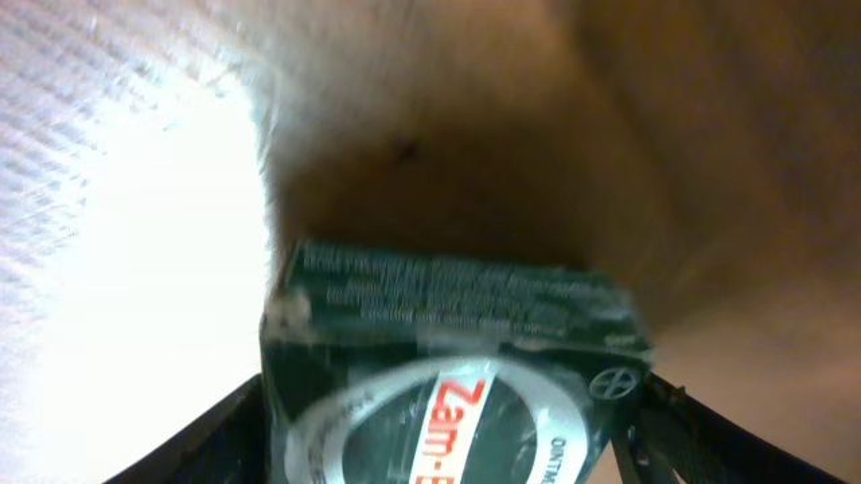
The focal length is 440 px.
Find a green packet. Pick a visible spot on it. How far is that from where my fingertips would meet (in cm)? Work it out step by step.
Where the fingertips would meet: at (425, 400), depth ≈ 9.5 cm
Green packet: at (455, 367), depth ≈ 6.8 cm
Forward = object depth − fingertip depth = 6.8 − 9.5 = -2.7 cm
Right of the fingertips ≈ 0.5 cm
Down from the fingertips ≈ -1.5 cm
Distance = √(forward² + right² + down²) = √((-2.7)² + 0.5² + (-1.5)²) = 3.1 cm
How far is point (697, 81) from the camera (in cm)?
7.5
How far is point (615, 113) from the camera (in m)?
0.077
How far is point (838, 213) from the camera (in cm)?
9.1
